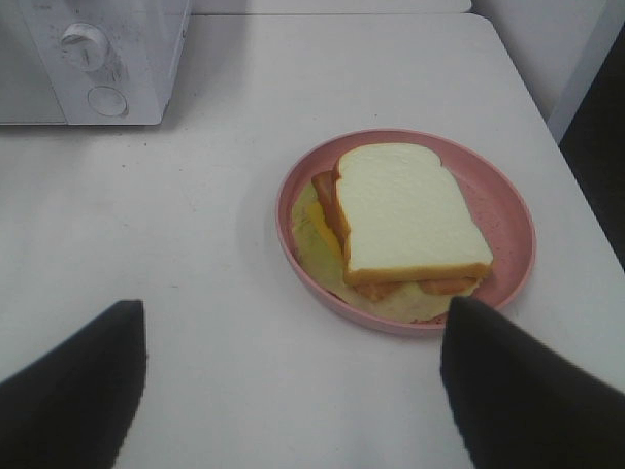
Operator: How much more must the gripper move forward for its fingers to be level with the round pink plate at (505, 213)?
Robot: 30.9 cm
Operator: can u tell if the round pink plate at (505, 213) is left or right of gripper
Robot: right
